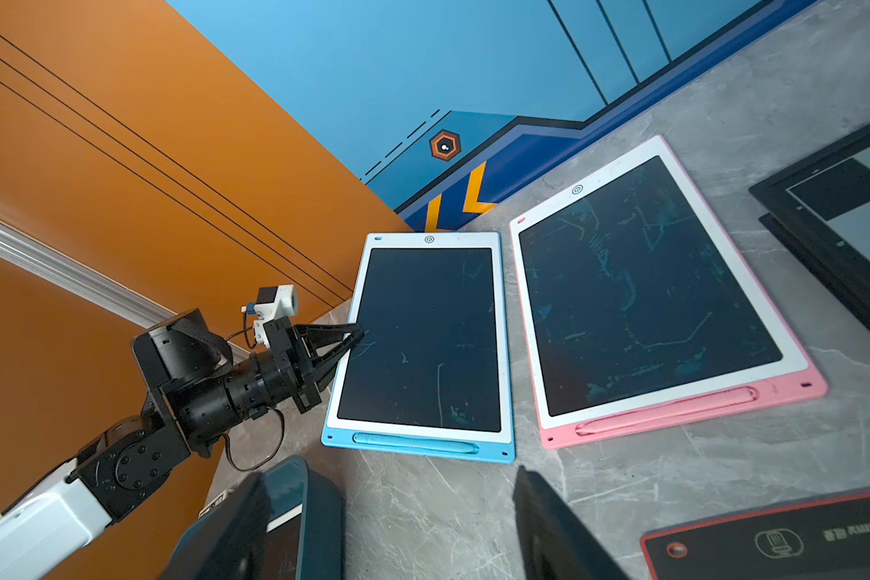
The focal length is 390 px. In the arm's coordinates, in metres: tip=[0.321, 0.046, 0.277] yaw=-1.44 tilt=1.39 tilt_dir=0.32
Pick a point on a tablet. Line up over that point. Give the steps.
Tablet: pixel (421, 389)
Going straight down, the gripper lands: below the image
Error right in the image ≈ -0.161 m
Error up in the image ≈ 0.196 m
Image right, in the arm's axes = (cos(yaw), sin(yaw)) = (cos(-1.44), sin(-1.44)) = (0.130, -0.991)
Image up, in the arm's axes = (-sin(yaw), cos(yaw)) = (0.991, 0.130)
Move = error right × image right + error up × image up = -0.161 × (0.130, -0.991) + 0.196 × (0.991, 0.130) = (0.173, 0.185) m
Goal = tip + move = (0.321, 0.046) + (0.173, 0.185) = (0.494, 0.231) m
Length of the move = √(0.173² + 0.185²) = 0.253 m
Lined up already (within 0.02 m)? 0.253 ≥ 0.02, so no
